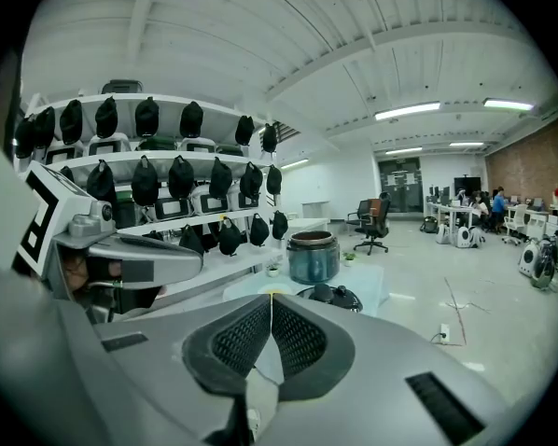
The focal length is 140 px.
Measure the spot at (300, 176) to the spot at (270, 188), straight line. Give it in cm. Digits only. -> 443.2
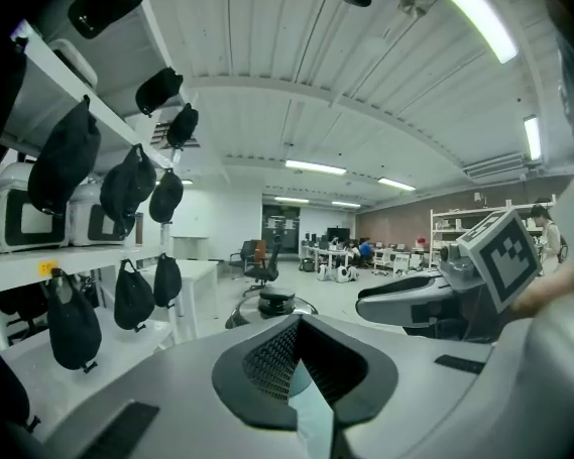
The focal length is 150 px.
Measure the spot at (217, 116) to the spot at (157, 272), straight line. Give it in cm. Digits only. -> 248.4
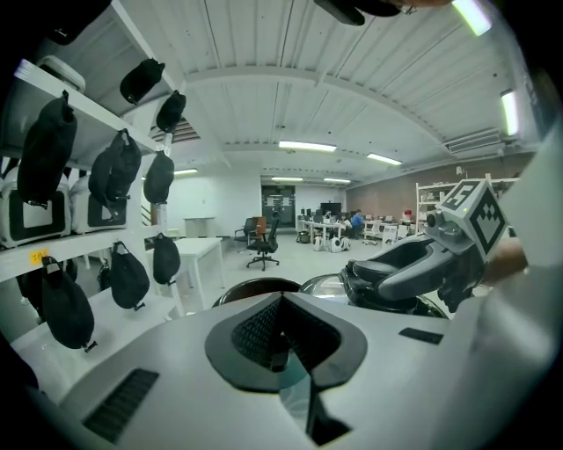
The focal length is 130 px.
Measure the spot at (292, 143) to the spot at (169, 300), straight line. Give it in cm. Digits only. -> 287.2
